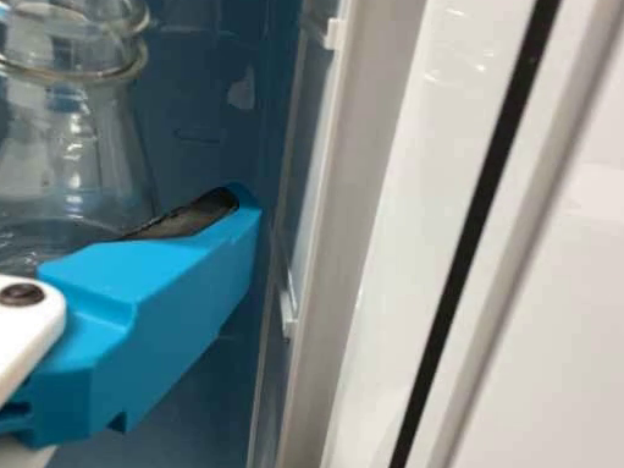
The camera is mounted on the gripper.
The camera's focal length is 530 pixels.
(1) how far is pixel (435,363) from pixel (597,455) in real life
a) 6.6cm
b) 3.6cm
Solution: b) 3.6cm
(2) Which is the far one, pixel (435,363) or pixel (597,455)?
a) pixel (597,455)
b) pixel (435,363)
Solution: b) pixel (435,363)
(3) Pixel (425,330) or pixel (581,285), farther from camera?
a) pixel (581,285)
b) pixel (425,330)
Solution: b) pixel (425,330)
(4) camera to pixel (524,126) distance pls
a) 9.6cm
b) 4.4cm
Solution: a) 9.6cm
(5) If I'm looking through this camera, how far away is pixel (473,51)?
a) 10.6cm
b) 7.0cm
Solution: a) 10.6cm
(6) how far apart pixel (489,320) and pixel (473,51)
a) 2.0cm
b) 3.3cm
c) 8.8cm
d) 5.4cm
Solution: d) 5.4cm
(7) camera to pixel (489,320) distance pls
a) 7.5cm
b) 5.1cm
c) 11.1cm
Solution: c) 11.1cm
